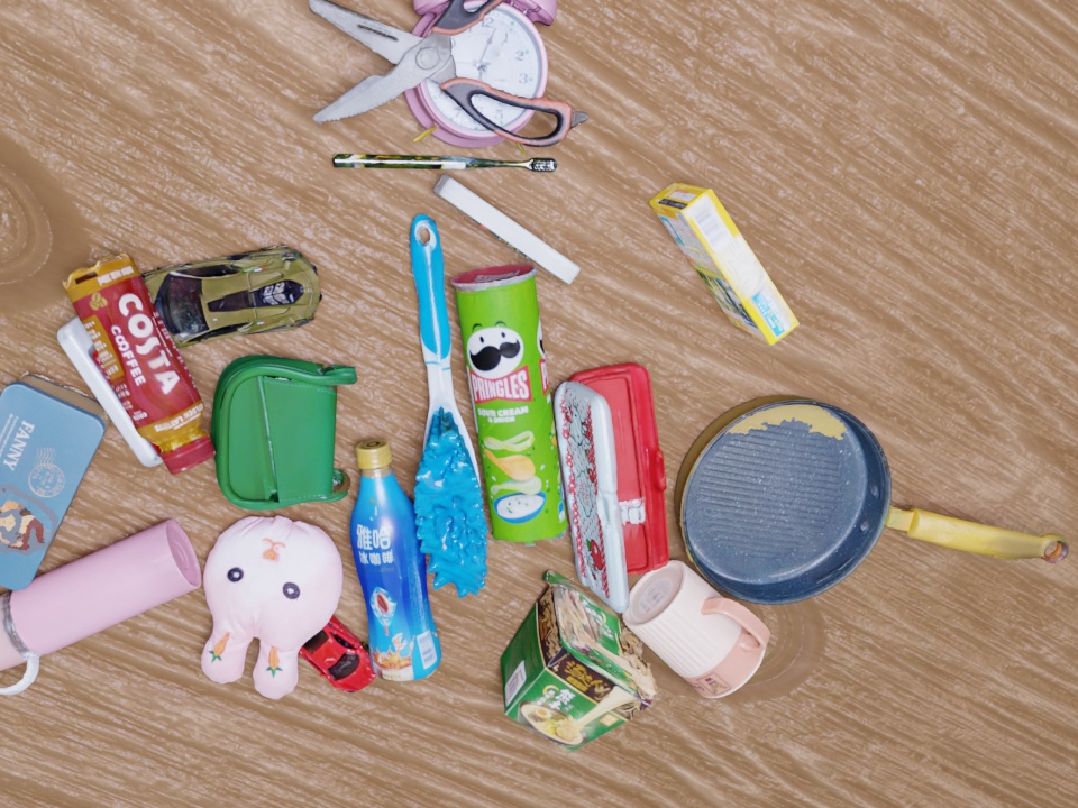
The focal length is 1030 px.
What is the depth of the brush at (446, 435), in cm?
87.1
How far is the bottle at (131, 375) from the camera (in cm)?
81.5
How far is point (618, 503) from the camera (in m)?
0.85
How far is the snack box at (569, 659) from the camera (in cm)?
93.9
